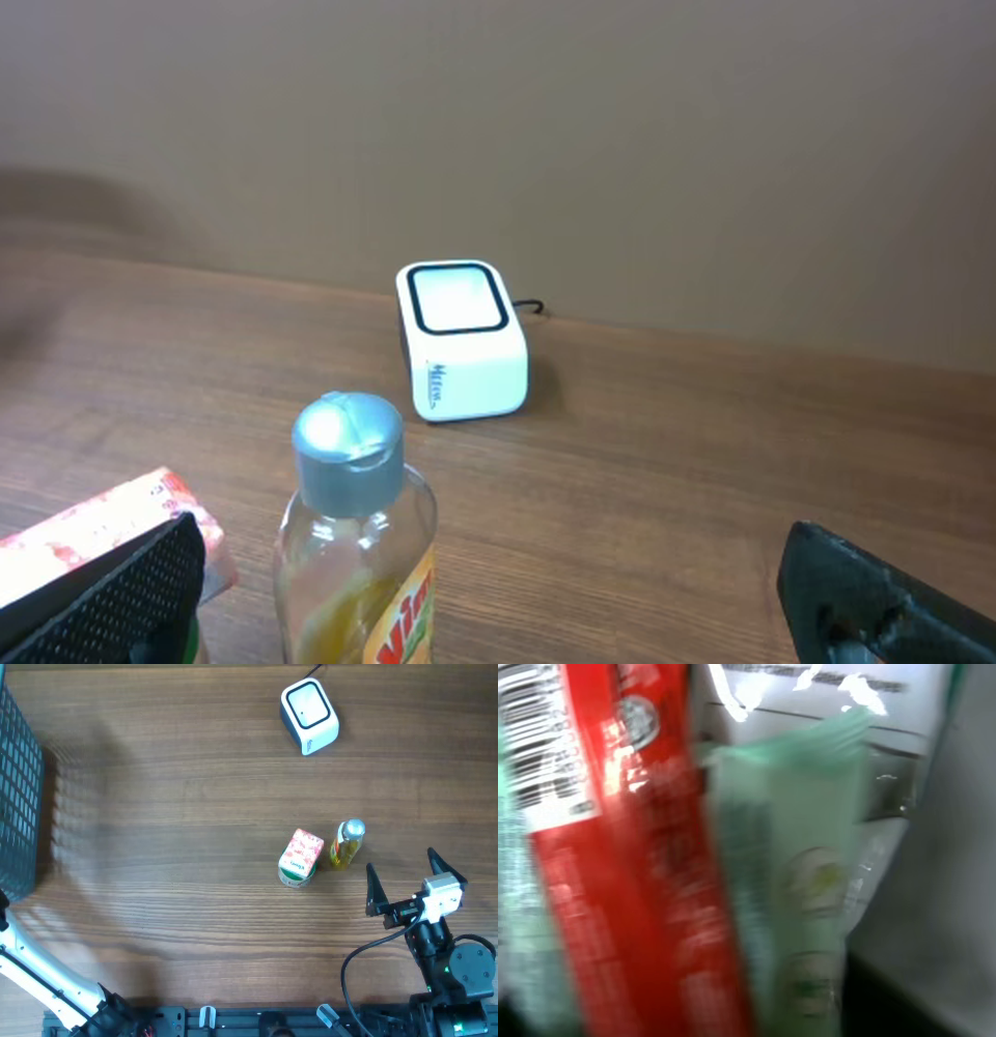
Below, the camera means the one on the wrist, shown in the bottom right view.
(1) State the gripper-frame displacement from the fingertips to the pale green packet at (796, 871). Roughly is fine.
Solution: To get to the pale green packet at (796, 871): 2 cm right, 4 cm up and 1 cm back.
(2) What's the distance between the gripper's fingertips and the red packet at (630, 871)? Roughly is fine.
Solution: 5 cm away.
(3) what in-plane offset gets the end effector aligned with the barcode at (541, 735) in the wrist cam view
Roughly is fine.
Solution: 3 cm left and 6 cm up in the end effector's frame.
